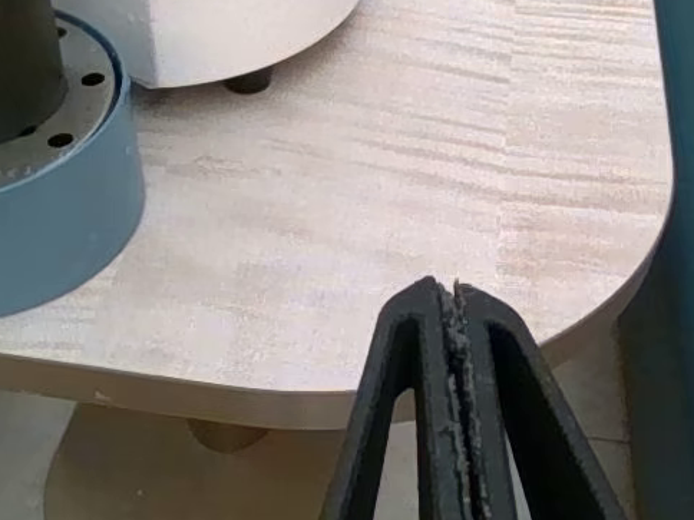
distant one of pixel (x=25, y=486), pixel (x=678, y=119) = pixel (x=25, y=486)
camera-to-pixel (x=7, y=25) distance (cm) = 29
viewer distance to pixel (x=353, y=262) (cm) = 33
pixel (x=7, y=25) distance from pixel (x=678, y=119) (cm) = 76
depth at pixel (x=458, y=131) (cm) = 39
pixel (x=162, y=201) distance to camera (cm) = 36
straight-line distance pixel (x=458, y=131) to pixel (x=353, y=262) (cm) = 9
